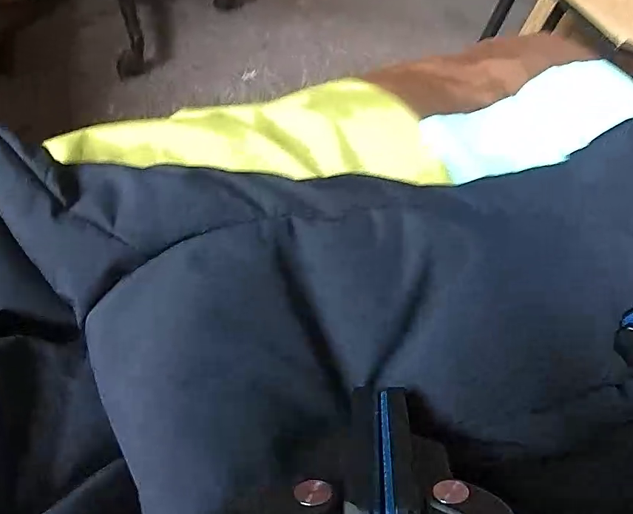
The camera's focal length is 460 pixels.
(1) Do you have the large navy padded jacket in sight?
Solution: Yes
